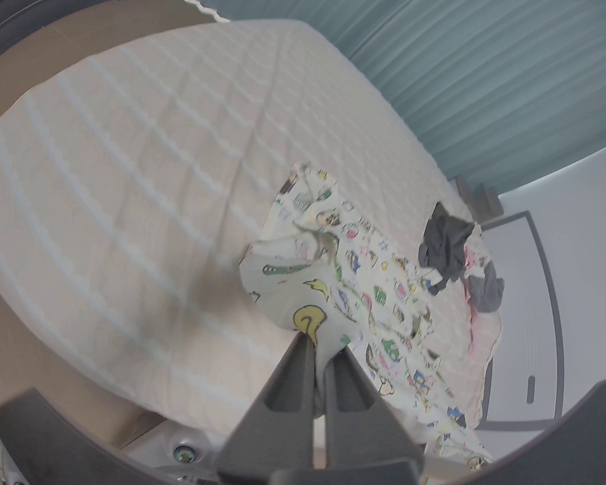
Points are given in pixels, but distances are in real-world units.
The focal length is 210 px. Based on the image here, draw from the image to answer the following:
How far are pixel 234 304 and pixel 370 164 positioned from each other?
21.88 inches

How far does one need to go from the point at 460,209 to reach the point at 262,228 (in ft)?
4.435

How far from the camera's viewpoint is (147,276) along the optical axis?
0.225m

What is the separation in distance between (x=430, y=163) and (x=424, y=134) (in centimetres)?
42.8

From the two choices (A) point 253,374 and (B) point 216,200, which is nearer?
(A) point 253,374

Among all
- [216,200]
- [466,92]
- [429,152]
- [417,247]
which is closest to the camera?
[216,200]

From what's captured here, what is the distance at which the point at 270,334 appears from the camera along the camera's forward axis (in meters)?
0.294

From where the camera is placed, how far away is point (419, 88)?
3.332 ft

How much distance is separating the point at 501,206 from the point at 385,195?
156.4 centimetres

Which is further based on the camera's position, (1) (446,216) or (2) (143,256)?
(1) (446,216)

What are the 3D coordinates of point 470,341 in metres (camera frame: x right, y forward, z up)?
(0.739, 0.708, -0.467)

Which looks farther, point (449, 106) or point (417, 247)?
point (449, 106)

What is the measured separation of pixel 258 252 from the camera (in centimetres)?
31.2

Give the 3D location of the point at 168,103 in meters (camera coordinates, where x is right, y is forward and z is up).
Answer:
(-0.251, 0.288, 0.244)

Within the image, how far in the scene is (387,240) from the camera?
53.0 cm

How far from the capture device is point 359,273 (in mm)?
429

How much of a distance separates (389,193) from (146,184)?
628 mm

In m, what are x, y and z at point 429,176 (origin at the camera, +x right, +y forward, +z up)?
(0.677, 0.945, 0.344)

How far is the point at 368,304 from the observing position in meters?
0.412

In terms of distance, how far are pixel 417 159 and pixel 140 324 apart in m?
1.198

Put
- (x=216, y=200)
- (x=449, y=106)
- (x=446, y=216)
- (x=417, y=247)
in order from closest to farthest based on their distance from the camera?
(x=216, y=200), (x=417, y=247), (x=446, y=216), (x=449, y=106)

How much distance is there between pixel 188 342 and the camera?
9.08 inches

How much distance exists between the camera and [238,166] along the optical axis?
1.110ft
